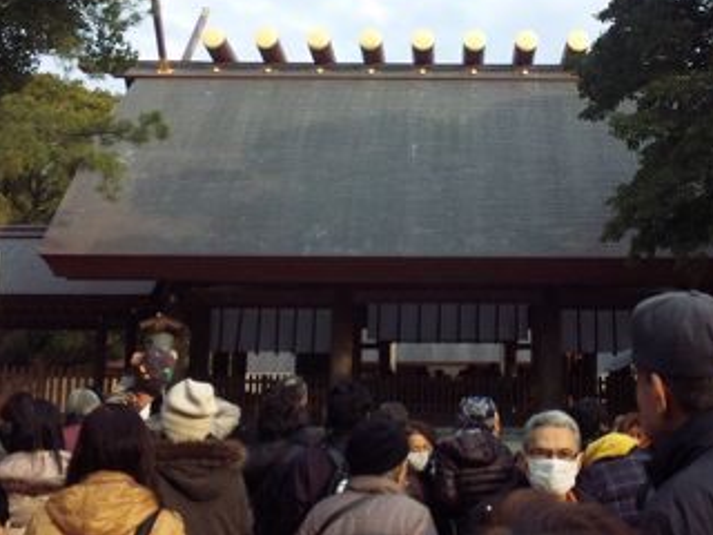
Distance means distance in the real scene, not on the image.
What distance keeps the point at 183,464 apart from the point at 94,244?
11902 millimetres

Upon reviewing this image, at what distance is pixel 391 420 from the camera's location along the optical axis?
12.3 feet

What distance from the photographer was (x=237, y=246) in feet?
51.9

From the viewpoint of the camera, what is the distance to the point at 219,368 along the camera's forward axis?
1743cm

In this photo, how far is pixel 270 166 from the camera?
18.7 meters

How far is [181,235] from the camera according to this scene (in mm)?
16219

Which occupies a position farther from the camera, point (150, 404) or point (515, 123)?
point (515, 123)

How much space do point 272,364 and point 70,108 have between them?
6322 millimetres

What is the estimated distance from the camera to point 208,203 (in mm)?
17345

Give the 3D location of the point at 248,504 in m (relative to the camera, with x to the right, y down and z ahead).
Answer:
(-0.41, 0.91, 4.62)

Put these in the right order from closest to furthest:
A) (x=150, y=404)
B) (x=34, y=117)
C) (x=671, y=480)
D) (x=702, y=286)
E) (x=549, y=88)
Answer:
1. (x=671, y=480)
2. (x=150, y=404)
3. (x=702, y=286)
4. (x=34, y=117)
5. (x=549, y=88)

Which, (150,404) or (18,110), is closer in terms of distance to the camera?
(150,404)

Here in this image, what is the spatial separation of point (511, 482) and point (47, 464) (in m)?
1.77

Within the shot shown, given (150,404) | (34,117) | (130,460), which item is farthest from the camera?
(34,117)

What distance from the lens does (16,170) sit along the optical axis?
22813 mm

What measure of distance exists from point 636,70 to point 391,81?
28.6ft

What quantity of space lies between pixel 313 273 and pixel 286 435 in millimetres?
10205

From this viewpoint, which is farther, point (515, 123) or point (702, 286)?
point (515, 123)

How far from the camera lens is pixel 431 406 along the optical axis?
51.6ft

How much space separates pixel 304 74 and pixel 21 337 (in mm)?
6897

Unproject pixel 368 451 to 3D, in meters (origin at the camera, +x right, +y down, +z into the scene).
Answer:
(0.04, 0.56, 3.64)

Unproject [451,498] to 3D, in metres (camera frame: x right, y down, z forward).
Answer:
(0.38, 0.91, 4.69)

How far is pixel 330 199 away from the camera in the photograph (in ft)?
56.4
